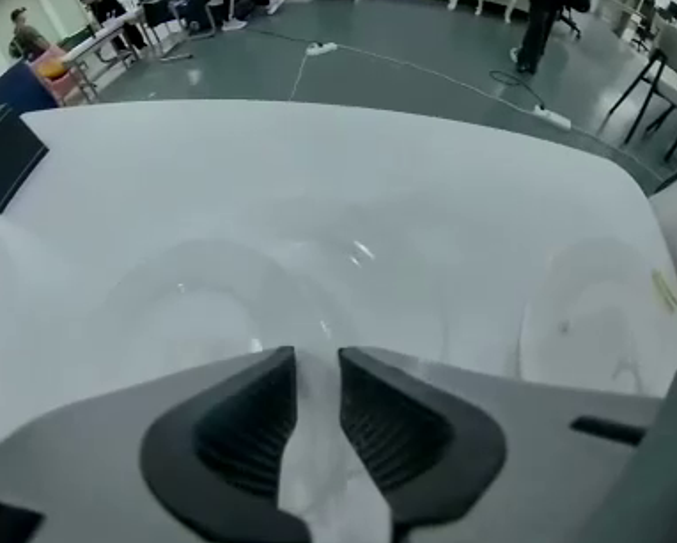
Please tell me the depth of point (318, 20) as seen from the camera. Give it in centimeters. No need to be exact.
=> 187 cm.
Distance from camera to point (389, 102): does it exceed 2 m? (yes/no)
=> No.
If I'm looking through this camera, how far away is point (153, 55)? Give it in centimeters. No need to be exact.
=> 193 cm.
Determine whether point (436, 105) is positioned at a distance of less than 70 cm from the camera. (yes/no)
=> No.
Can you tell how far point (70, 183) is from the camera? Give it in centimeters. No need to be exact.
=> 21 cm.
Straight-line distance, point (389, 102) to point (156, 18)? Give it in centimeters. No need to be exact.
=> 224 cm.
